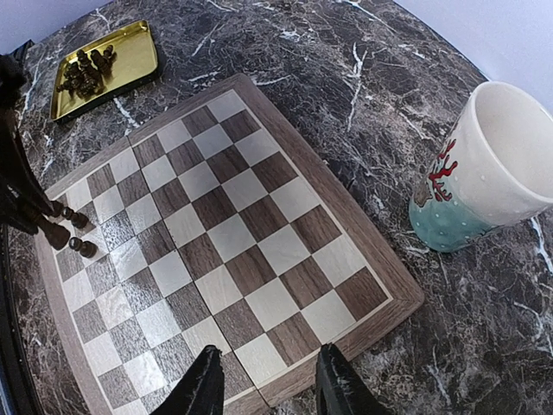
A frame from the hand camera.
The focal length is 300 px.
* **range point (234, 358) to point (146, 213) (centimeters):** 14.3
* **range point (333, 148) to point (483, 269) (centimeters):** 19.7
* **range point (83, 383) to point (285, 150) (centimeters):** 27.3
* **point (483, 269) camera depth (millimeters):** 234
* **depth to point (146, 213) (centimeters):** 24.6
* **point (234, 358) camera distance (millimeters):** 196
